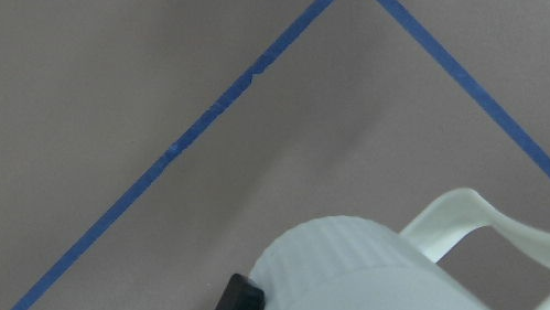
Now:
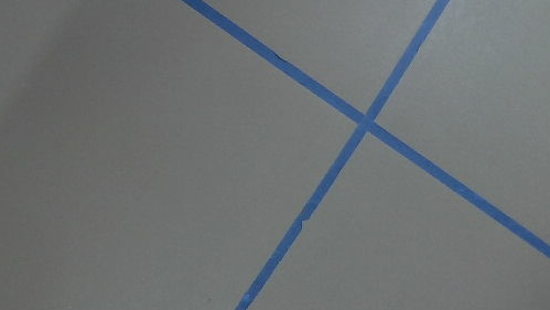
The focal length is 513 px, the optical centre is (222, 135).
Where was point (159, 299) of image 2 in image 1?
[77, 128]
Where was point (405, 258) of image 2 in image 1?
[369, 143]
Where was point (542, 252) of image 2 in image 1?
[547, 173]
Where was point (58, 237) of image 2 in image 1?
out of view
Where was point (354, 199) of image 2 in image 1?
[322, 59]
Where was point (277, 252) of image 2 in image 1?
[217, 103]
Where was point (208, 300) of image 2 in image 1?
[131, 141]
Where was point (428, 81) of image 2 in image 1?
out of view
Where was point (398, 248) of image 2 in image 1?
[363, 130]
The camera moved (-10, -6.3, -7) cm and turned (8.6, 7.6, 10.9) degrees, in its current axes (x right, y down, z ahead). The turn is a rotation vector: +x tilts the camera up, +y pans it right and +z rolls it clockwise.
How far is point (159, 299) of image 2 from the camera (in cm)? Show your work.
Match in image 1: (77, 128)
Lens distortion: small
With the camera's turn undone = (77, 128) rotated by (-8.6, -7.6, -10.9) degrees = (7, 243)
Shift in x = 7 - 159 = -152 px
Pixels from centre = 7 - 222 = -215 px
Depth = (focal length · move right - pixels from centre · move ahead) / shift = (513 · (-10) - (-215) · (-7)) / (-152) = (-5130 - 1505) / (-152) = -6635 / (-152) = 43.7 cm
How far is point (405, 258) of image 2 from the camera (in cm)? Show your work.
Match in image 1: (369, 143)
Lens distortion: small
With the camera's turn undone = (369, 143) rotated by (-8.6, -7.6, -10.9) degrees = (305, 198)
Shift in x = 305 - 405 = -100 px
Pixels from centre = 305 - 222 = 83 px
Depth = (focal length · move right - pixels from centre · move ahead) / shift = (513 · (-10) - 83 · (-7)) / (-100) = (-5130 - (-581)) / (-100) = -4549 / (-100) = 45.5 cm
